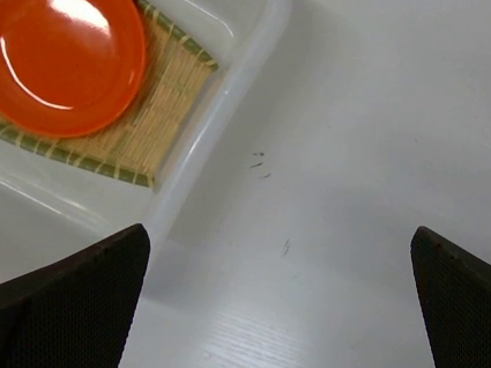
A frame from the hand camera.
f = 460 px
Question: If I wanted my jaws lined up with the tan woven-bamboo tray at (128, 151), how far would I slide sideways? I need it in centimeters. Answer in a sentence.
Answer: The left/right displacement of the tan woven-bamboo tray at (128, 151) relative to the tool tip is 14.4 centimeters to the left.

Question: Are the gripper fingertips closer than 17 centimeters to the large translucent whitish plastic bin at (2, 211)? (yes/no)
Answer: no

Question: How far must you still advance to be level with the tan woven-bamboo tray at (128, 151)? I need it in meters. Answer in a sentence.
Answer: The along-axis distance from the fingertips to the tan woven-bamboo tray at (128, 151) works out to 0.192 meters.

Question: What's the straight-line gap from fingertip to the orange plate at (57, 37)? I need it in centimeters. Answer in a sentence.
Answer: Measured from the fingertips, the orange plate at (57, 37) is 33.6 centimeters away.

